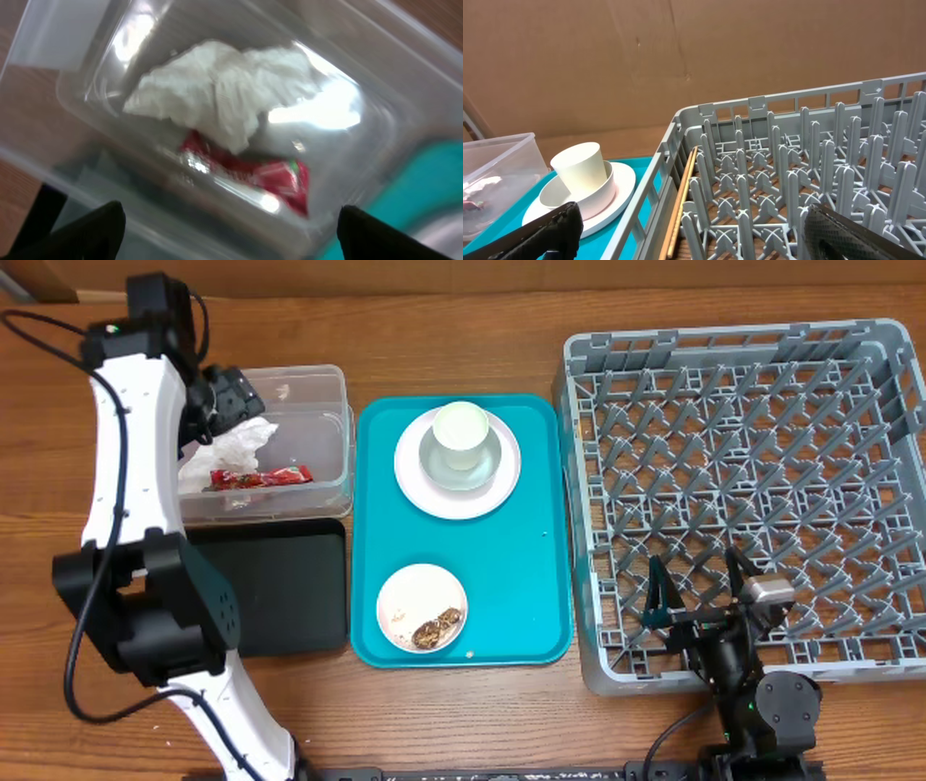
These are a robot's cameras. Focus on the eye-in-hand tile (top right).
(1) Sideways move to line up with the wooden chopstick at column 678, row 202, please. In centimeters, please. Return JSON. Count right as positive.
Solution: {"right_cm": -2.1}
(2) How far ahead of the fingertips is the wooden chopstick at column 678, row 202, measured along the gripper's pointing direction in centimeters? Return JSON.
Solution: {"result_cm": 18.5}
